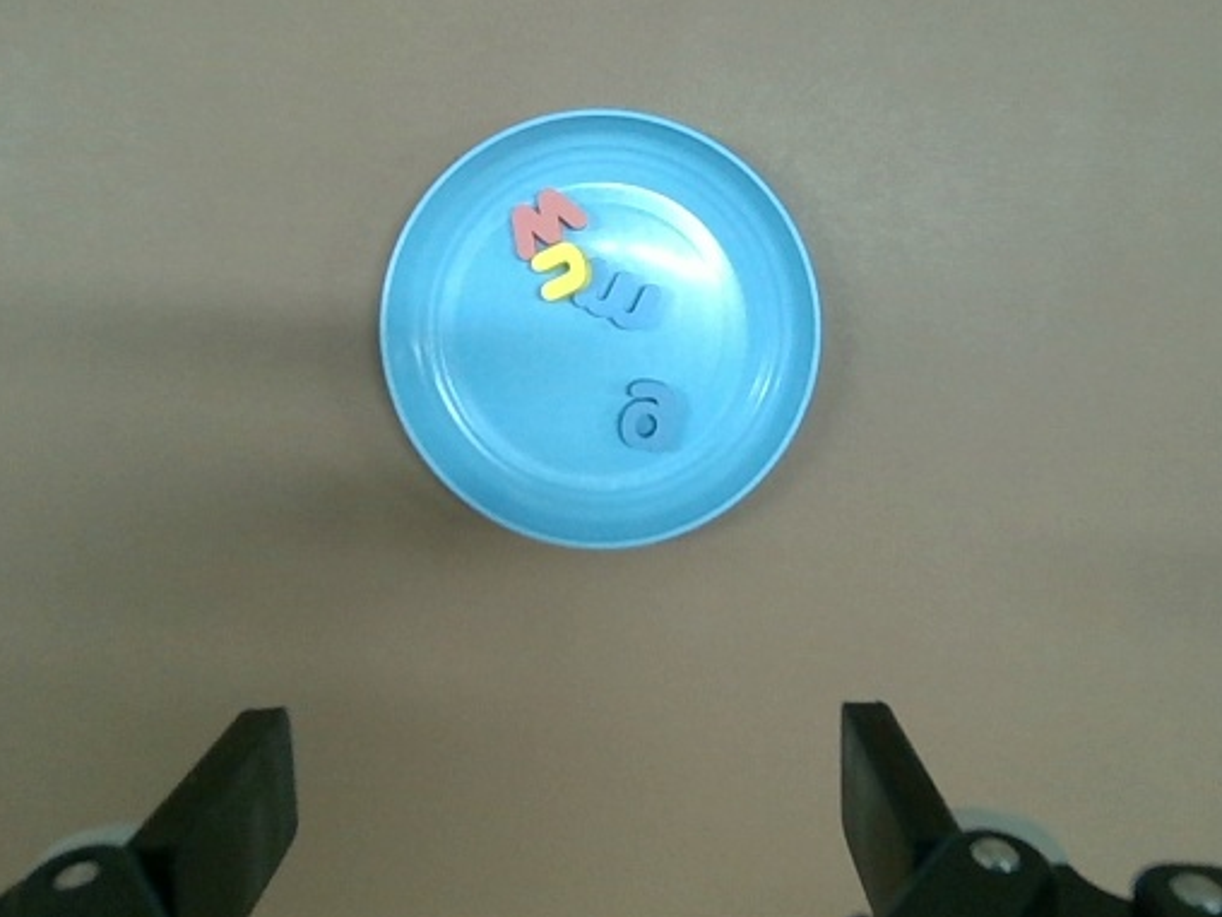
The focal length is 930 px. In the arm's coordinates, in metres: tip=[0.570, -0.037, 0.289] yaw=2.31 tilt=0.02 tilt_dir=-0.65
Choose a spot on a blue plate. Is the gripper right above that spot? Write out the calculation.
Blue plate: pixel (607, 412)
Where the gripper would land: (612, 434)
Gap right in the image ≈ -0.002 m
Gap up in the image ≈ 0.011 m
Image right, in the arm's axes = (cos(yaw), sin(yaw)) = (cos(2.31), sin(2.31)) = (-0.674, 0.739)
Image up, in the arm's axes = (-sin(yaw), cos(yaw)) = (-0.739, -0.674)
Move = gap right × image right + gap up × image up = -0.002 × (-0.674, 0.739) + 0.011 × (-0.739, -0.674) = (-0.007, -0.009) m
Target = tip + move = (0.570, -0.037) + (-0.007, -0.009) = (0.563, -0.046) m
Length of the move = √((-0.007)² + (-0.009)²) = 0.011 m
Lined up (within 0.02 m)? 0.011 < 0.02, so yes
